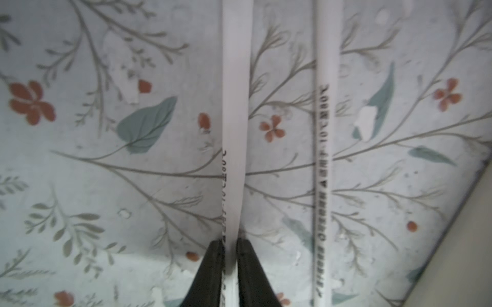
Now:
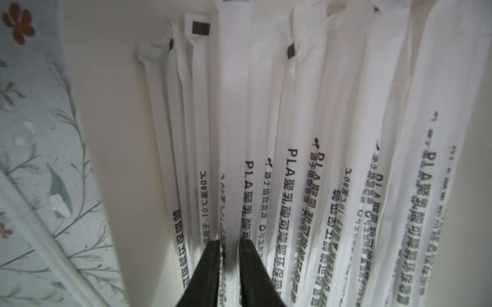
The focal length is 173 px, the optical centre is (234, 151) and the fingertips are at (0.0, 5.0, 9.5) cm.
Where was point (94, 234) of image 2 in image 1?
[378, 173]
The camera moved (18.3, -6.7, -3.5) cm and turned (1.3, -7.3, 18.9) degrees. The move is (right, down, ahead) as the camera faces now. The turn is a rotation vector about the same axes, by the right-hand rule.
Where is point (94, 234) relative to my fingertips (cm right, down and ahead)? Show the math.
Match in image 1: (378, 173)
Lens distortion: small
With the camera's turn undone = (378, 173) rotated by (-1.3, 7.3, -18.9) degrees = (420, 122)
Parallax in x = 420 − 94 = 326 px
Pixels from centre = 420 − 234 = 186 px
Depth = (focal length × move right − pixels from centre × move ahead) ÷ parallax = (173 × 18.3 − 186 × (-3.5)) ÷ 326 = (3165.9 − (-651)) ÷ 326 = 3816.9 ÷ 326 = 11.7 cm
Right of the camera ≈ -9.5 cm
Down from the camera ≈ 5.3 cm
From the fingertips = (right, down, depth) − fingertips = (-9.5, 5.3, 11.7) − (0.0, 5.0, 9.5) = (-9.5, 0.3, 2.2) cm
Would closing now pinch that exact spot? no
